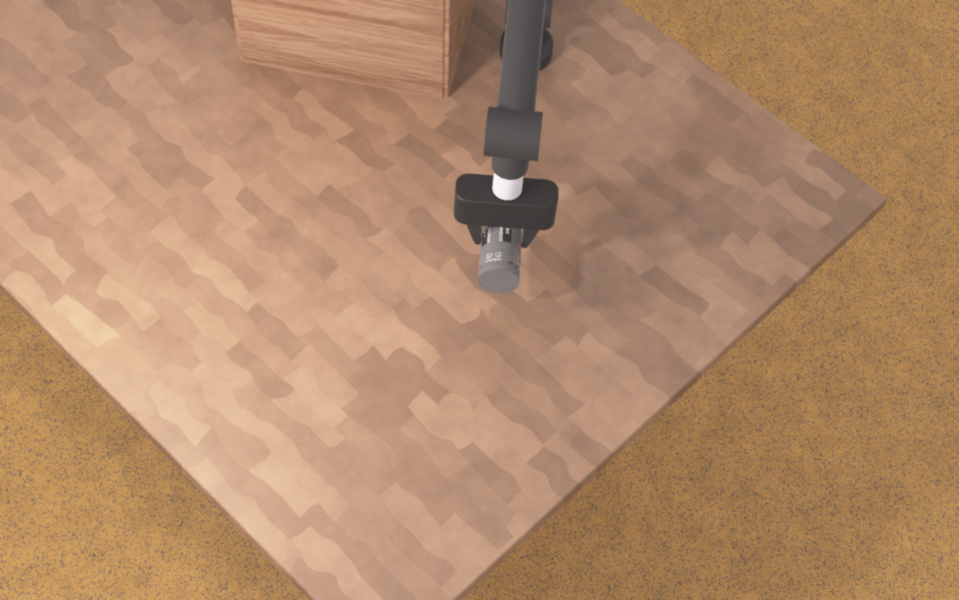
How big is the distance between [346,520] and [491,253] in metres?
0.451

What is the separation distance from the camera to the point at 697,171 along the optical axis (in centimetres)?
278.1

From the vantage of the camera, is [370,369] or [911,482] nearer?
[370,369]

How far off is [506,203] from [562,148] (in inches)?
16.09

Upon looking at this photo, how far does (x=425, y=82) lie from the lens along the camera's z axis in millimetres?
2822

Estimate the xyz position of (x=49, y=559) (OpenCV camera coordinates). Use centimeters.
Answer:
(-85.8, 51.8, 331.9)

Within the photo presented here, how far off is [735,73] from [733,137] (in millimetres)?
1254

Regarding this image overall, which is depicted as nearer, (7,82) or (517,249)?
(517,249)

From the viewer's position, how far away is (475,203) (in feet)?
7.944

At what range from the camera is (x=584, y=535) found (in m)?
3.378

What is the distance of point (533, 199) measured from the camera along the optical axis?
2.426m

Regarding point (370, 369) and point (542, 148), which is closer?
point (370, 369)

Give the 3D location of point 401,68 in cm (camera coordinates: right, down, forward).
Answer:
(-13.1, -39.0, 280.3)

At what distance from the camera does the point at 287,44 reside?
110.81 inches

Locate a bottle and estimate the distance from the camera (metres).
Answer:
(500, 259), 2.495 metres

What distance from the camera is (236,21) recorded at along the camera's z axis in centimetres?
279.7

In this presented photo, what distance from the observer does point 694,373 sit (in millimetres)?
2576

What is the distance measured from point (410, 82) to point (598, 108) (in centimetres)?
32.3
